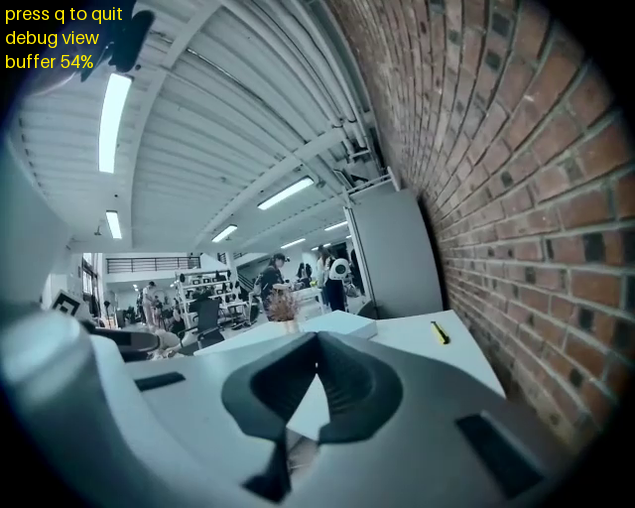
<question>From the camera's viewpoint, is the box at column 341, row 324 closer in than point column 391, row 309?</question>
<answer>Yes.</answer>
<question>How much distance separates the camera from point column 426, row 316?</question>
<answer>About 0.59 m.</answer>
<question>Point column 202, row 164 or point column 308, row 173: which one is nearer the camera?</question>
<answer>Point column 202, row 164, it seems.</answer>
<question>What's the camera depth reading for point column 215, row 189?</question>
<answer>Approximately 2.37 m.</answer>
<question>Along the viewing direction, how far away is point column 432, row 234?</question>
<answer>Its depth is about 1.06 m.</answer>
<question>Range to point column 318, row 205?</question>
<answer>Depth: 4.22 m.</answer>
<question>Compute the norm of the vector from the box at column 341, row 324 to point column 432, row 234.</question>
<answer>I'd say 1.05 m.</answer>
